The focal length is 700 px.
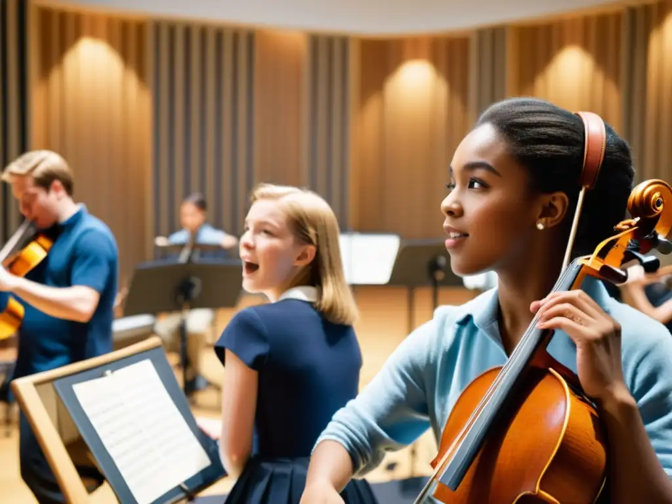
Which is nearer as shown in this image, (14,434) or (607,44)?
(14,434)

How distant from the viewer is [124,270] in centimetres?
814

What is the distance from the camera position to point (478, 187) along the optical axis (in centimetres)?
95

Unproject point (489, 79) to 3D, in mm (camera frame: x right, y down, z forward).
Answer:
(1898, -2134, 8633)

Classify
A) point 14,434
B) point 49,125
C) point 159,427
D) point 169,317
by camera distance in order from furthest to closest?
1. point 49,125
2. point 169,317
3. point 14,434
4. point 159,427

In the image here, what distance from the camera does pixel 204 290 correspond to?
4426 millimetres

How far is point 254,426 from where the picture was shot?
1628 mm

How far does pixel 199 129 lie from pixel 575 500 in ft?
26.8

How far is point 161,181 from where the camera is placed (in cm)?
829

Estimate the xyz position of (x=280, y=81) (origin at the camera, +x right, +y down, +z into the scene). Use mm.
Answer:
(-701, -2162, 8812)

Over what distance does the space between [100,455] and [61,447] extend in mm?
69

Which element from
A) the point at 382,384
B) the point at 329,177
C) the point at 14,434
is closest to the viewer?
the point at 382,384

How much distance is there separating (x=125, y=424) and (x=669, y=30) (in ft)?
24.1

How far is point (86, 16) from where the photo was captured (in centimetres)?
776

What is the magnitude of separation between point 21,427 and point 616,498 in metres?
2.12

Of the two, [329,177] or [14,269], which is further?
[329,177]

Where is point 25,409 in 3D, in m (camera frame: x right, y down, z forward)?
(-0.54, 0.27, 1.20)

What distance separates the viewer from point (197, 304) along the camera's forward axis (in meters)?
4.39

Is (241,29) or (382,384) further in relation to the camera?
(241,29)

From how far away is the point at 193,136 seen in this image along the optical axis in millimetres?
8445

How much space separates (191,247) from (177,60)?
319 centimetres

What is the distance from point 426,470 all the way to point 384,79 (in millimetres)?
6586

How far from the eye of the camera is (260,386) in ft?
5.23
